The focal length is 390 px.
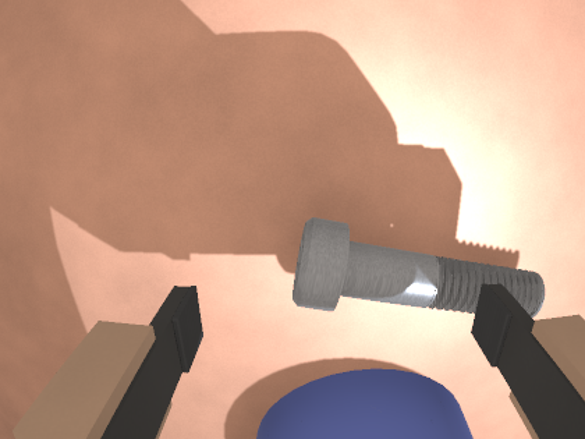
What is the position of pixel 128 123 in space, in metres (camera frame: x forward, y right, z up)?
(0.134, -0.062, 0.036)

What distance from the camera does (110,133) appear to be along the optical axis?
13.6 cm

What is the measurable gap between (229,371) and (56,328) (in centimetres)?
9.3

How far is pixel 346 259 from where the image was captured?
0.117 meters

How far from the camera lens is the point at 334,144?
5.28 inches

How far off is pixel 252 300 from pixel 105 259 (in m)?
0.066

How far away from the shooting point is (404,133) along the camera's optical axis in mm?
131

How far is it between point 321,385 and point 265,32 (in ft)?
0.479

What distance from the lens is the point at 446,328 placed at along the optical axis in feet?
0.514

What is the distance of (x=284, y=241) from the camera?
0.481 feet

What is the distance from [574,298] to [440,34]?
138mm

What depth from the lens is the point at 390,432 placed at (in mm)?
128

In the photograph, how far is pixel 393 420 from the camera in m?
0.134

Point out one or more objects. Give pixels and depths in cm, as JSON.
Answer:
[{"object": "bolt", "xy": [397, 275], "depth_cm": 12.3}]

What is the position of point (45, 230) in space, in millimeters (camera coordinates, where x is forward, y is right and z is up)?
(151, -112, -5)
